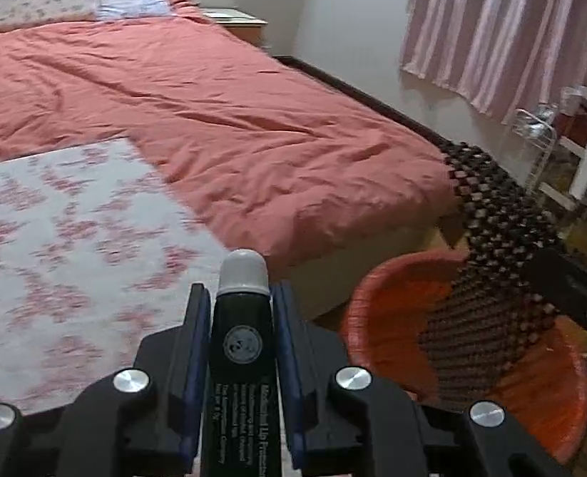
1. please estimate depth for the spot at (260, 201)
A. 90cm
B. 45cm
A. 90cm
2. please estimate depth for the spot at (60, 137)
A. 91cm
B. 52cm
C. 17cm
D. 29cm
A. 91cm
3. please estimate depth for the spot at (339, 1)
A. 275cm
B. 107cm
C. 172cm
A. 275cm
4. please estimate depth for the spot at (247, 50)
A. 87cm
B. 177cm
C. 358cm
B. 177cm
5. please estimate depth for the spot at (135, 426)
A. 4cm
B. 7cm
B. 7cm
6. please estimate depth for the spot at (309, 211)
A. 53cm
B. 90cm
B. 90cm
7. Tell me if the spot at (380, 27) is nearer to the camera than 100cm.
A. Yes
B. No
B. No
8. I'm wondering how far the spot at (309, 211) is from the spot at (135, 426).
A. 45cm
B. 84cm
B. 84cm
